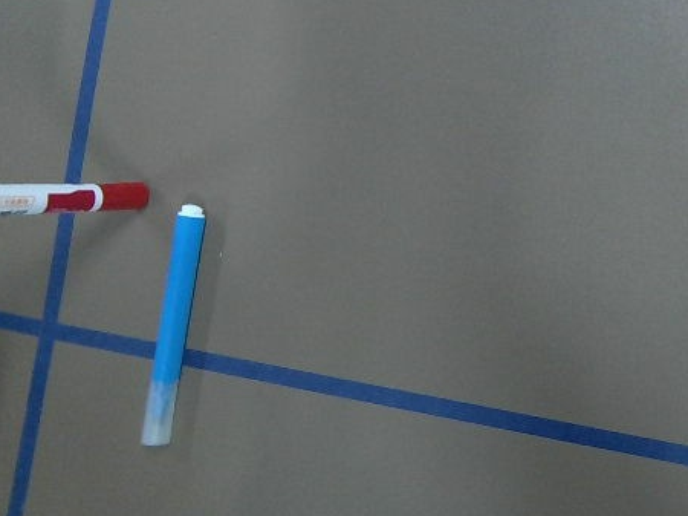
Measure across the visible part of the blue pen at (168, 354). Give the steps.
True span: about 13.4 cm
Edges: (154, 444), (193, 206)
Span in the image = sqrt((193 - 154)^2 + (444 - 206)^2) = 241 px
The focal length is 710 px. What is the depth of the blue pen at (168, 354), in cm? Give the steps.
Distance = focal length * true span / span in the image = 710 * 13.4 / 241 = 39.5 cm
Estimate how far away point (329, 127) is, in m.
0.401
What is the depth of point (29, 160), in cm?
42.4
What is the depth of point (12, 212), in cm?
32.9
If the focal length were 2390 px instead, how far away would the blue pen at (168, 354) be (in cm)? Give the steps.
Distance = focal length * true span / span in the image = 2390 * 13.4 / 241 = 132.9 cm
